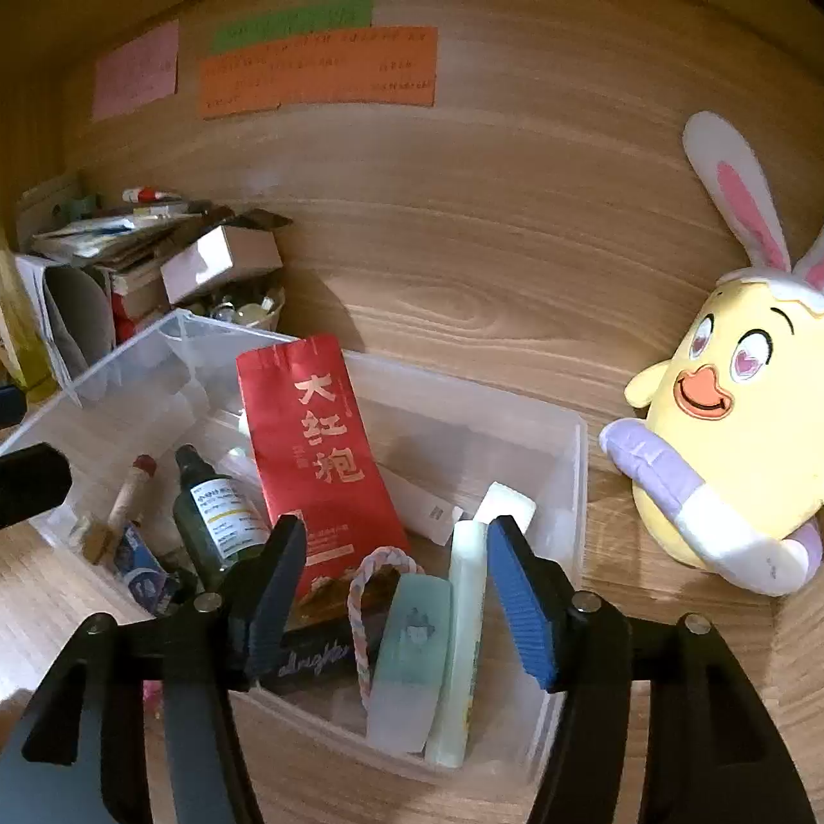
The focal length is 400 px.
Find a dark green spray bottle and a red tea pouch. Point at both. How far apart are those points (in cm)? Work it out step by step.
Dark green spray bottle: pixel (218, 511), depth ~ 15.8 cm
Red tea pouch: pixel (324, 450), depth ~ 18.4 cm
Offset across the image ~ 5.1 cm
Depth offset = 18.4 - 15.8 = 2.6 cm
Distance = sqrt(offset across the image**2 + depth offset**2) = sqrt(5.1**2 + 2.6**2) = 5.7 cm
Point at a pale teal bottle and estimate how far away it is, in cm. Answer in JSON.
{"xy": [417, 650], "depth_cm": 13.1}
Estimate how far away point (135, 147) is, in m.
0.27
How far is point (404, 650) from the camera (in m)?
0.13
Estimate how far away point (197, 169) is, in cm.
27.3
